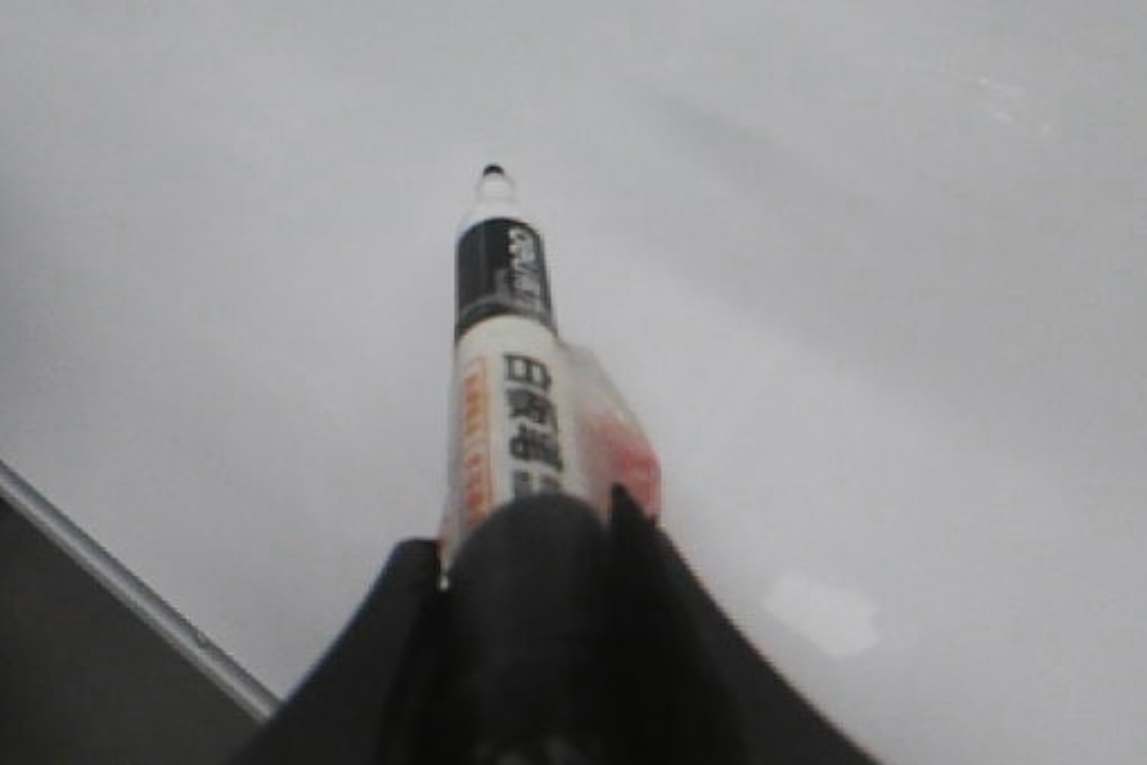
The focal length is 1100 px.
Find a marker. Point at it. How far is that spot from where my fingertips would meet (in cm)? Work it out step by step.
Where the fingertips would meet: pixel (543, 620), depth ≈ 11.7 cm
Marker: pixel (513, 392), depth ≈ 13.6 cm
Ahead = object depth - fingertip depth = 13.6 - 11.7 = 1.9 cm
Right of the fingertips ≈ -0.3 cm
Down from the fingertips ≈ -2.3 cm
Straight-line distance = sqrt(ahead^2 + right^2 + down^2) = sqrt(1.9^2 + (-0.3)^2 + (-2.3)^2) = 3.0 cm
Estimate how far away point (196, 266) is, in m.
0.404
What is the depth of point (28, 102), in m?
0.429
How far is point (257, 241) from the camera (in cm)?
38.3
